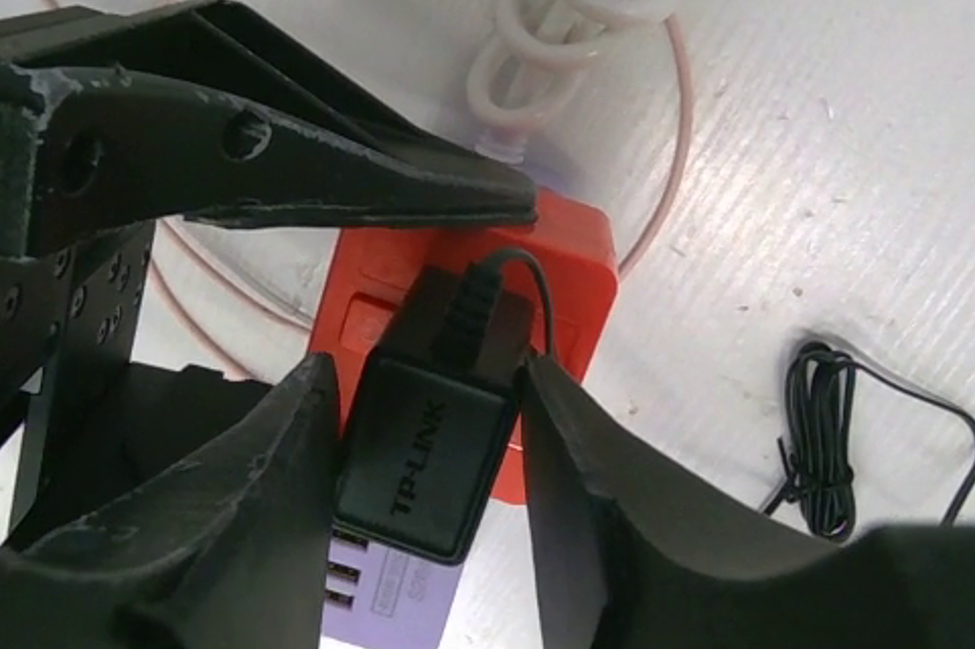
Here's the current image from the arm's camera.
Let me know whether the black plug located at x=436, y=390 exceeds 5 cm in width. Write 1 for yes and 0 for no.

0

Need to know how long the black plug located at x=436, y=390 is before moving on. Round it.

about 5 cm

